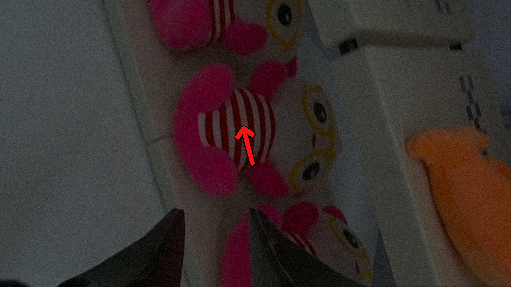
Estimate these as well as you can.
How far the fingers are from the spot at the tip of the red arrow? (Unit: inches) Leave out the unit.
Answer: 6.8
